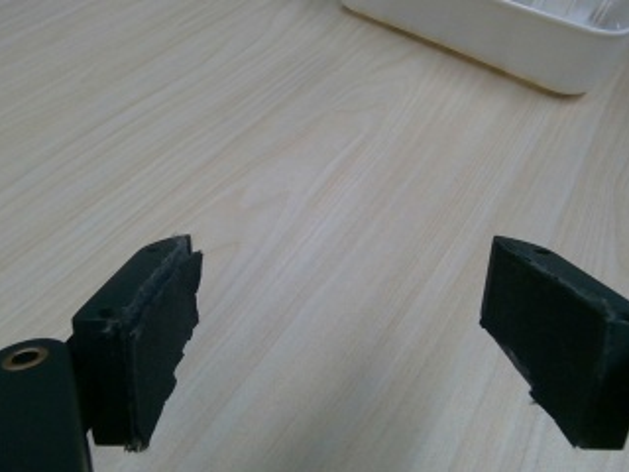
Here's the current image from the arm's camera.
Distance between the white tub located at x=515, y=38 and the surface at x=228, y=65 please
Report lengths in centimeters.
20.0cm.
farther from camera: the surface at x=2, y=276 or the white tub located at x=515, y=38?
The white tub located at x=515, y=38.
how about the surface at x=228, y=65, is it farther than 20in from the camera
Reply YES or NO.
NO.
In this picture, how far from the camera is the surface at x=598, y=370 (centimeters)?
7.2cm.
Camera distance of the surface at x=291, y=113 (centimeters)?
28.3cm.
